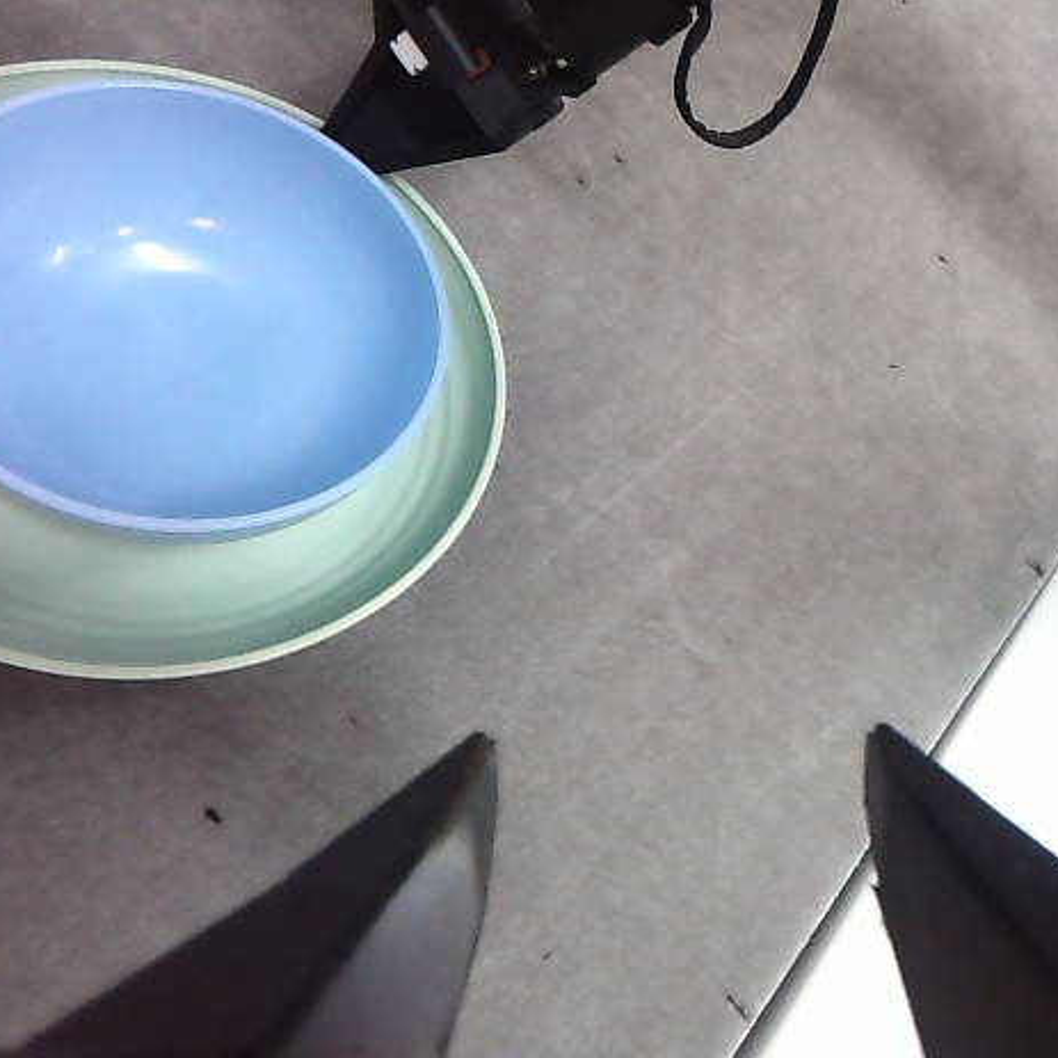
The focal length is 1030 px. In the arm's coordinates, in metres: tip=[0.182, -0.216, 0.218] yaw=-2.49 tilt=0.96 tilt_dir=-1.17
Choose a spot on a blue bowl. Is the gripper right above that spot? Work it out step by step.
Blue bowl: at (167, 305)
Where the gripper would land: (444, 989)
Gap right in the picture ≈ -0.106 m
Gap up in the picture ≈ 0.168 m
Picture right, in the arm's axes = (cos(yaw), sin(yaw)) = (cos(-2.49), sin(-2.49)) = (-0.795, -0.606)
Picture up, in the arm's axes = (-sin(yaw), cos(yaw)) = (0.606, -0.795)
Move = gap right * picture right + gap up * picture up = -0.106 * (-0.795, -0.606) + 0.168 * (0.606, -0.795) = (0.186, -0.069) m
New position = tip + move = (0.182, -0.216) + (0.186, -0.069) = (0.368, -0.285) m
Distance to move = sqrt(0.186^2 + (-0.069)^2) = 0.198 m
Lined up (within 0.02 m)? 0.198 >= 0.02, so no
